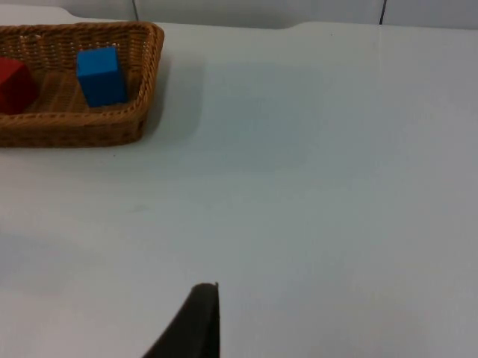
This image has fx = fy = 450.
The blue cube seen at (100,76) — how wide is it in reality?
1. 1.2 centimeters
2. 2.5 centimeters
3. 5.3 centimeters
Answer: 3
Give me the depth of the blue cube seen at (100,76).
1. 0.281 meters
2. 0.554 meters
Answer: 2
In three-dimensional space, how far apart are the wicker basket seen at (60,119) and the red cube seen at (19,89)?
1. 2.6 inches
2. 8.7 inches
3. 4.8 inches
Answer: 3
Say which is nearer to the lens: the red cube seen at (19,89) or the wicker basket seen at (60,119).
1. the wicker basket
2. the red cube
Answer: 1
